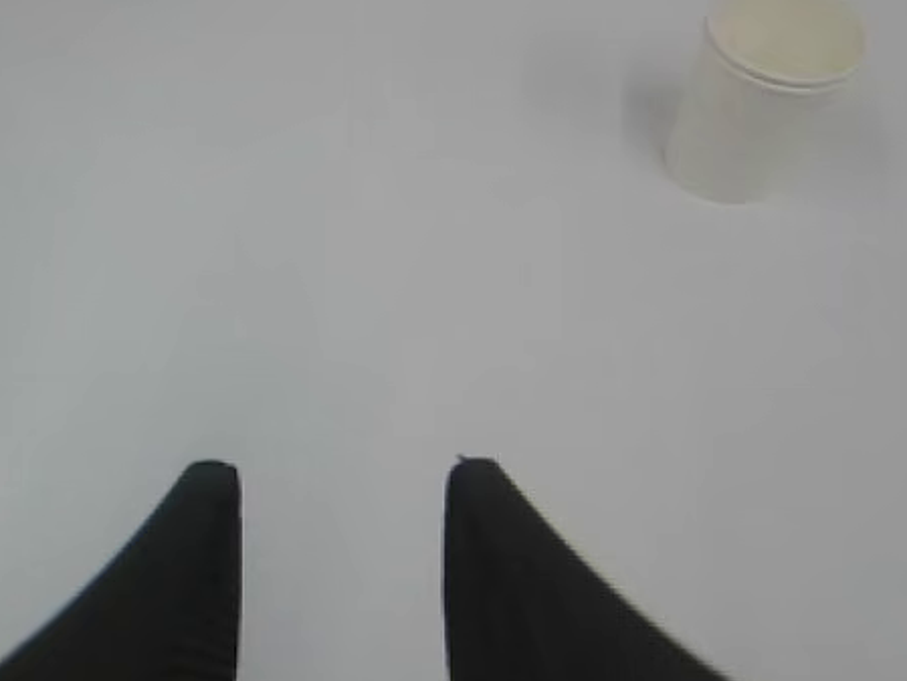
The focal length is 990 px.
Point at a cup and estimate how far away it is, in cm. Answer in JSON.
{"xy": [780, 49], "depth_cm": 46.8}
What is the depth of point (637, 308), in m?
0.443
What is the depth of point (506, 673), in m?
0.087
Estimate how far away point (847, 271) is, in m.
0.459
